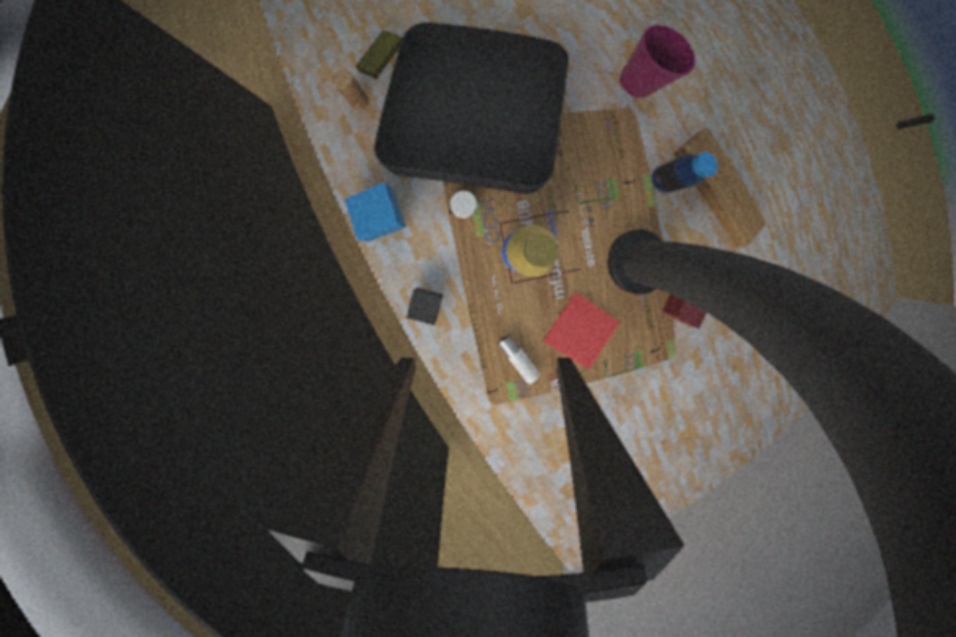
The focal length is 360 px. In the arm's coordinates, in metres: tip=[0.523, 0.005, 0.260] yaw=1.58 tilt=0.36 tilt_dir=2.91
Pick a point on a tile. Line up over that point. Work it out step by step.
Tile: at (582, 331)
Where the gripper would land: (477, 290)
Gap right in the picture ≈ 0.140 m
Gap up in the picture ≈ -0.057 m
Picture right, in the arm's axes = (cos(yaw), sin(yaw)) = (cos(1.58), sin(1.58)) = (-0.009, 1.000)
Picture up, in the arm's axes = (-sin(yaw), cos(yaw)) = (-1.000, -0.009)
Move = gap right · picture right + gap up · picture up = 0.140 · (-0.009, 1.000) + (-0.057) · (-1.000, -0.009) = (0.056, 0.141) m
New position = tip + move = (0.523, 0.005) + (0.056, 0.141) = (0.579, 0.146) m
Distance to move = √(0.056² + 0.141²) = 0.152 m
Lined up already (within 0.02 m)? 0.152 ≥ 0.02, so no
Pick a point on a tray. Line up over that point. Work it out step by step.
Tray: at (473, 108)
Where the gripper would land: (477, 290)
Gap right in the picture ≈ -0.006 m
Gap up in the picture ≈ 0.246 m
Picture right, in the arm's axes = (cos(yaw), sin(yaw)) = (cos(1.58), sin(1.58)) = (-0.009, 1.000)
Picture up, in the arm's axes = (-sin(yaw), cos(yaw)) = (-1.000, -0.009)
Move = gap right · picture right + gap up · picture up = -0.006 · (-0.009, 1.000) + 0.246 · (-1.000, -0.009) = (-0.246, -0.008) m
New position = tip + move = (0.523, 0.005) + (-0.246, -0.008) = (0.277, -0.003) m
Distance to move = √((-0.246)² + (-0.008)²) = 0.246 m
Lined up already (within 0.02 m)? 0.246 ≥ 0.02, so no
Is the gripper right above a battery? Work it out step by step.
Battery: at (519, 359)
Where the gripper would land: (477, 290)
Gap right in the picture ≈ 0.051 m
Gap up in the picture ≈ -0.088 m
Picture right, in the arm's axes = (cos(yaw), sin(yaw)) = (cos(1.58), sin(1.58)) = (-0.009, 1.000)
Picture up, in the arm's axes = (-sin(yaw), cos(yaw)) = (-1.000, -0.009)
Move = gap right · picture right + gap up · picture up = 0.051 · (-0.009, 1.000) + (-0.088) · (-1.000, -0.009) = (0.088, 0.052) m
New position = tip + move = (0.523, 0.005) + (0.088, 0.052) = (0.611, 0.057) m
Distance to move = √(0.088² + 0.052²) = 0.102 m
Lined up (within 0.02 m)? 0.102 ≥ 0.02, so no
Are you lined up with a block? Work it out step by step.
Block: at (424, 305)
Where the gripper would land: (477, 290)
Gap right in the picture ≈ -0.066 m
Gap up in the picture ≈ -0.014 m
Picture right, in the arm's axes = (cos(yaw), sin(yaw)) = (cos(1.58), sin(1.58)) = (-0.009, 1.000)
Picture up, in the arm's axes = (-sin(yaw), cos(yaw)) = (-1.000, -0.009)
Move = gap right · picture right + gap up · picture up = -0.066 · (-0.009, 1.000) + (-0.014) · (-1.000, -0.009) = (0.015, -0.066) m
New position = tip + move = (0.523, 0.005) + (0.015, -0.066) = (0.538, -0.061) m
Distance to move = √(0.015² + (-0.066)²) = 0.068 m
Lined up (within 0.02 m)? 0.068 ≥ 0.02, so no
